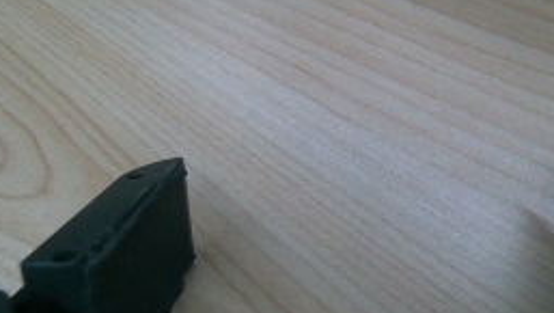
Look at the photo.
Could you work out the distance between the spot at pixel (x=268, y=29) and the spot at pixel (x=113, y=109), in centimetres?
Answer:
5 cm
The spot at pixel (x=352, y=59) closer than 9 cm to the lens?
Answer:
nope
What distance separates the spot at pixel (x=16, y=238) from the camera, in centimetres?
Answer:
11 cm
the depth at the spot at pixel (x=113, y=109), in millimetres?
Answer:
127 mm
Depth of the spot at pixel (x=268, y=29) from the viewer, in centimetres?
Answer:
13 cm
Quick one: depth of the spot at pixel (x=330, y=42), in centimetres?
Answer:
13 cm
